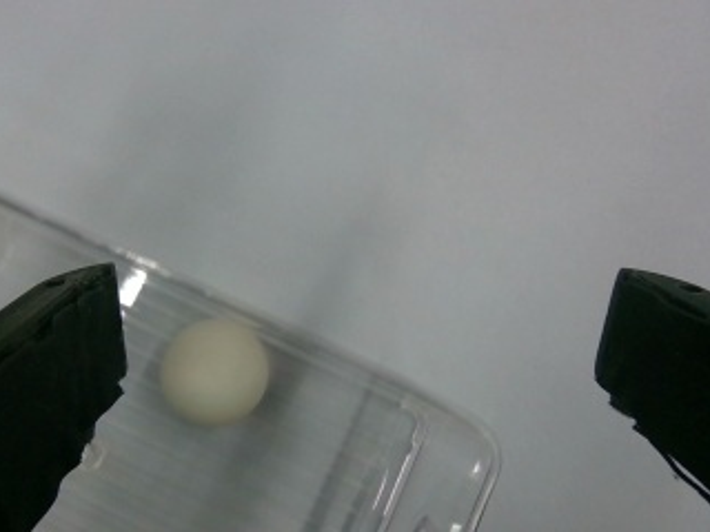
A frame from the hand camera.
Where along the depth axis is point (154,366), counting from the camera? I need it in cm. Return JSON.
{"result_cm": 20.1}
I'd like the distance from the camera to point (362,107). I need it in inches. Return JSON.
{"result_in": 9.1}
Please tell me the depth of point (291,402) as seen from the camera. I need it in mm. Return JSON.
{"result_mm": 206}
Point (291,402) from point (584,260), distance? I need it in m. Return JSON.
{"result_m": 0.149}
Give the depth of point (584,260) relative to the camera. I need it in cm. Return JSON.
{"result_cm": 23.2}
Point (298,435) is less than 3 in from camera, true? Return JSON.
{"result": false}
